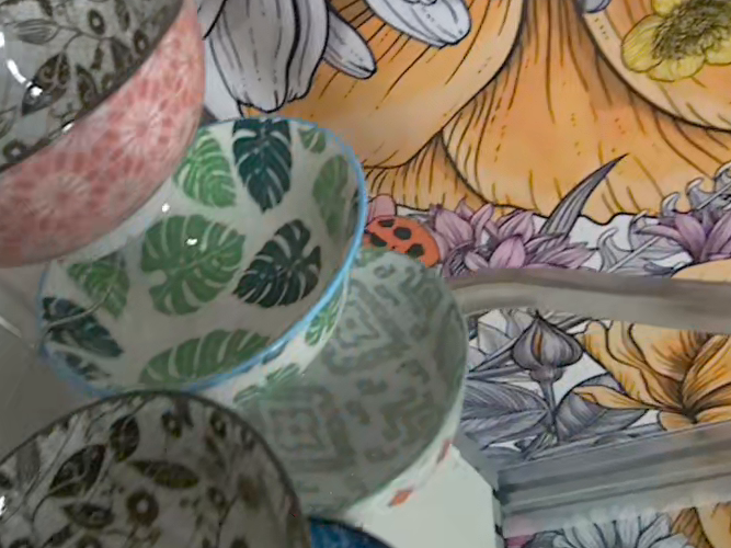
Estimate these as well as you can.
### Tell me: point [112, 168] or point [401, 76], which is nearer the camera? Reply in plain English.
In this photo, of point [112, 168] and point [401, 76], the one closer to the camera is point [112, 168].

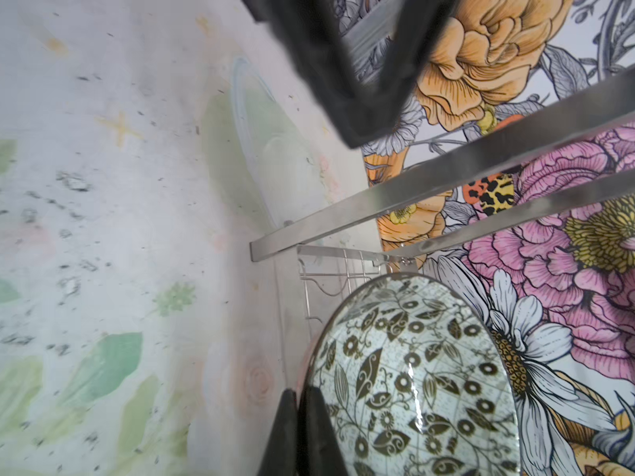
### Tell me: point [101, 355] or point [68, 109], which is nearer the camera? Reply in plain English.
In this photo, of point [101, 355] and point [68, 109], the one closer to the camera is point [101, 355].

